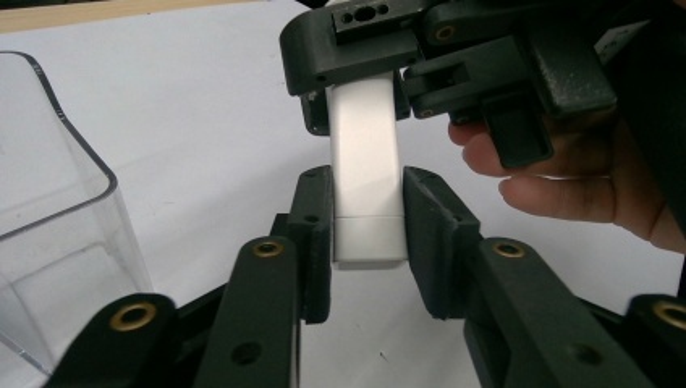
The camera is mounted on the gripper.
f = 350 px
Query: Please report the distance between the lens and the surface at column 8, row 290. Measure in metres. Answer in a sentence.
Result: Seen from the camera, the surface at column 8, row 290 lies at a depth of 0.095 m.
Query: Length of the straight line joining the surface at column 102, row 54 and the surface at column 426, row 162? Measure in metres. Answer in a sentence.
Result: The 3D distance between the surface at column 102, row 54 and the surface at column 426, row 162 comes to 0.284 m.
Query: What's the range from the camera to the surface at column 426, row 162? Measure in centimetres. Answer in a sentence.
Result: The surface at column 426, row 162 is at a depth of 28.5 cm.
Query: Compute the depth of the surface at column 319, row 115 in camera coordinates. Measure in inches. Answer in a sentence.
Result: Seen from the camera, the surface at column 319, row 115 lies at a depth of 5.3 in.
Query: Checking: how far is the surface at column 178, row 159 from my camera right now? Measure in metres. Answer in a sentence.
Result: From where the picture was taken, the surface at column 178, row 159 is about 0.229 m away.
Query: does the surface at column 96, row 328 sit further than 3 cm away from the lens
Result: Yes
